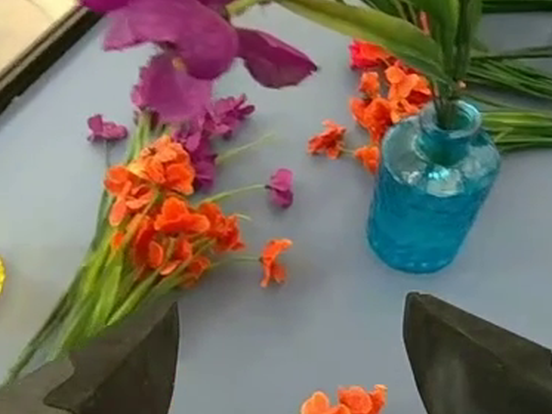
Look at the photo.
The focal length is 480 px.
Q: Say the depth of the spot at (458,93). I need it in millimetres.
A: Its depth is about 216 millimetres.
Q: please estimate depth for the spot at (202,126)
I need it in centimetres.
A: Depth: 36.6 centimetres.
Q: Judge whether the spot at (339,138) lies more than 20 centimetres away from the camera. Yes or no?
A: yes
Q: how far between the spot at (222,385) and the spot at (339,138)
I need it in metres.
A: About 0.209 metres, straight-line.
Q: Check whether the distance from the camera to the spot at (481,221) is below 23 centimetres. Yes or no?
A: no
